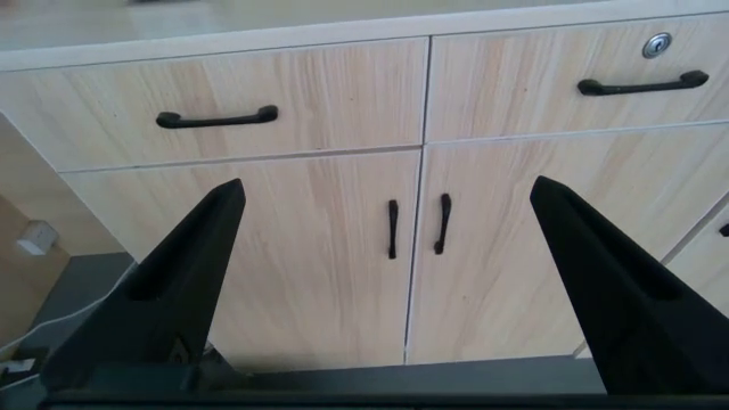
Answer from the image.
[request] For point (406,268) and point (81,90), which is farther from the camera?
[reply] point (406,268)
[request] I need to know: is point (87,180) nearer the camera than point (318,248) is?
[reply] Yes.
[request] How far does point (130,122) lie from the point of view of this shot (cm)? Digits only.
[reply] 41.1
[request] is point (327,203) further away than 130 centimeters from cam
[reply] No.
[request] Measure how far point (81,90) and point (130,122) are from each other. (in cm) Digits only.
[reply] 5.1
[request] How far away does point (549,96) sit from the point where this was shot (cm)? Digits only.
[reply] 43.3
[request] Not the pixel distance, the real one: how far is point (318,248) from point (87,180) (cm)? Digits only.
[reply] 32.9
